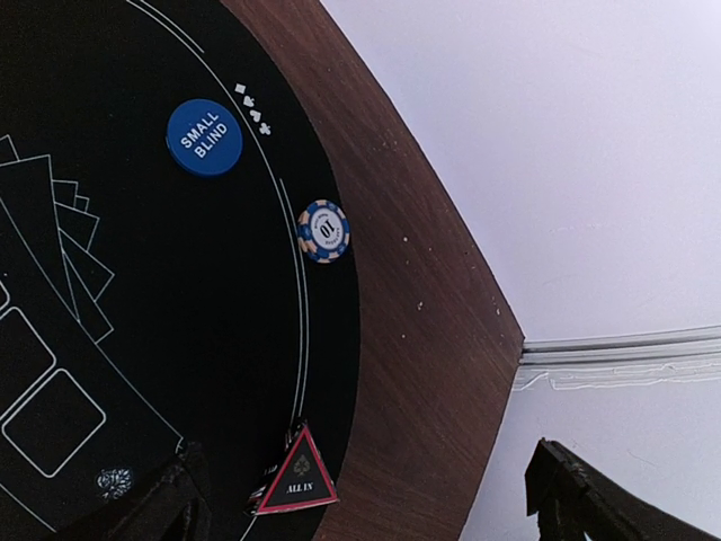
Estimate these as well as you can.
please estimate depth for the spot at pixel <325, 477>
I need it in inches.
8.5 in
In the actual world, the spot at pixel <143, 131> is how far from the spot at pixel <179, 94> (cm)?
3.5 cm
